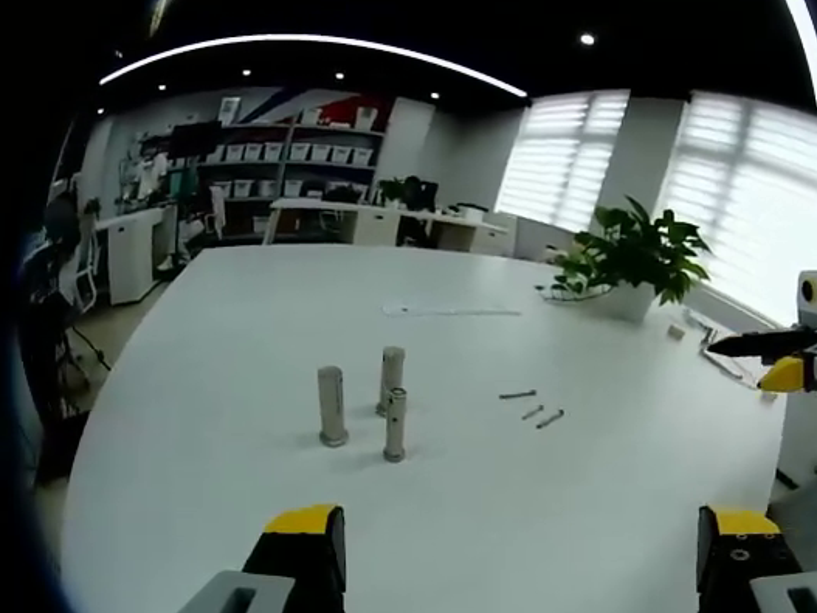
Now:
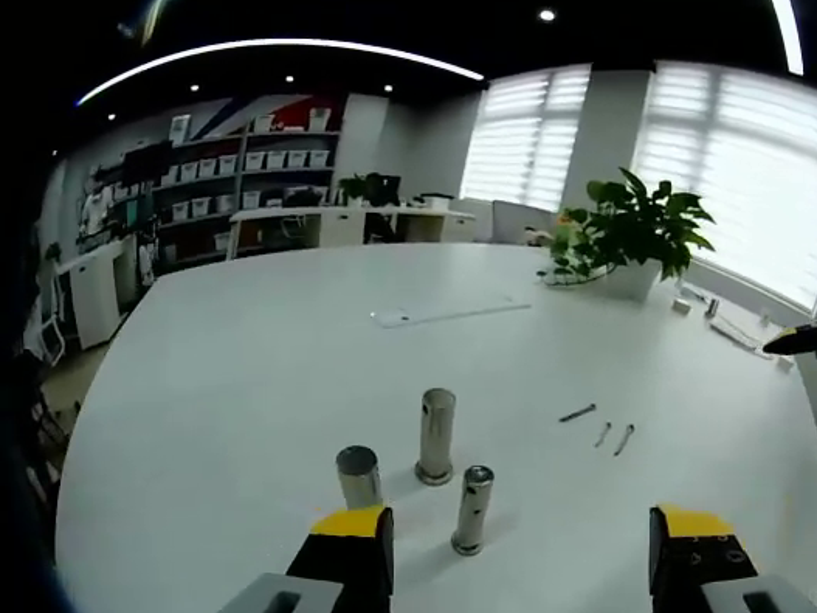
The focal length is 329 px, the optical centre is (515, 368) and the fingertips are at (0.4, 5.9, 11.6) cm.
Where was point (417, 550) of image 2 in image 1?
[355, 453]
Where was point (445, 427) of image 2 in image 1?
[396, 374]
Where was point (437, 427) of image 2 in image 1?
[391, 376]
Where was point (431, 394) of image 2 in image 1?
[388, 348]
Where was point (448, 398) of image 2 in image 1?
[399, 350]
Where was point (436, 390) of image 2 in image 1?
[395, 348]
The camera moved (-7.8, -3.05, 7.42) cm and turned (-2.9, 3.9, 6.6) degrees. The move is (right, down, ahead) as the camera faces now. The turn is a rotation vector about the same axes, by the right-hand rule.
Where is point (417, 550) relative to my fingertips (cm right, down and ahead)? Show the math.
In image 1: (355, 453)
Lens distortion: too large to triangulate
Estimated depth ≈ 16.0 cm
Right of the camera ≈ -5.5 cm
Down from the camera ≈ 10.3 cm
Offset = (right, down, depth) − fingertips = (-5.5, 10.3, 16.0) − (0.4, 5.9, 11.6) = (-5.9, 4.4, 4.4) cm
Would the fingertips close on that exact spot? no
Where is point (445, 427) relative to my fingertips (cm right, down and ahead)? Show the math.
In image 1: (396, 374)
Lens distortion: too large to triangulate
Estimated depth ≈ 19.0 cm
Right of the camera = (x − centre x) × depth / focal length = (445 − 515) × 19.0 / 329 = -4.0 cm
Down from the camera = (y − centre y) × depth / focal length = (427 − 368) × 19.0 / 329 = 3.4 cm
Offset = (right, down, depth) − fingertips = (-4.0, 3.4, 19.0) − (0.4, 5.9, 11.6) = (-4.4, -2.5, 7.4) cm
Would the fingertips close on that exact spot? no
